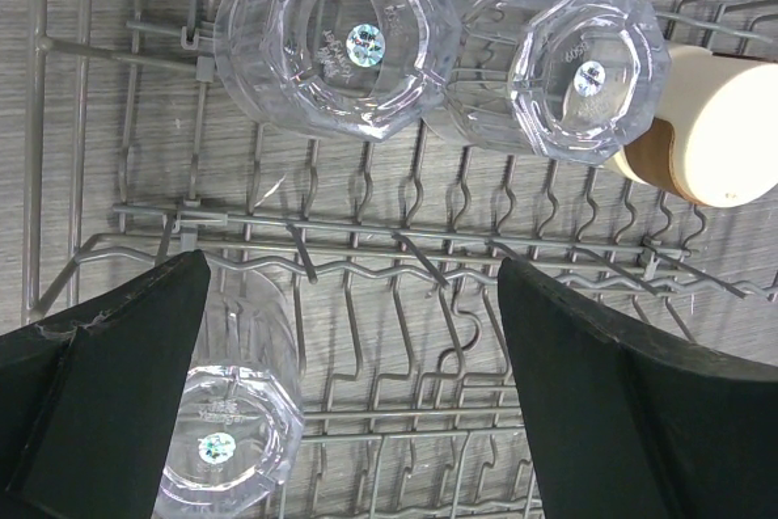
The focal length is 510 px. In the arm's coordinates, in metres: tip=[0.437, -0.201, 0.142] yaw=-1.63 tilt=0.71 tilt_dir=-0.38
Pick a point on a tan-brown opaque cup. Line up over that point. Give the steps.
Tan-brown opaque cup: at (706, 151)
Spot straight below the gripper: (291, 187)
Offset right in the picture ≈ 0.163 m
Offset up in the picture ≈ 0.027 m
Picture right, in the arm's axes = (cos(yaw), sin(yaw)) = (cos(-1.63), sin(-1.63)) = (-0.059, -0.998)
Picture up, in the arm's axes = (-sin(yaw), cos(yaw)) = (0.998, -0.059)
Move = offset right * picture right + offset up * picture up = 0.163 * (-0.059, -0.998) + 0.027 * (0.998, -0.059) = (0.017, -0.164) m
Target = tip + move = (0.437, -0.201) + (0.017, -0.164) = (0.454, -0.365) m
Length of the move = sqrt(0.017^2 + (-0.164)^2) = 0.165 m
Lined up already (within 0.02 m)? 0.165 >= 0.02, so no
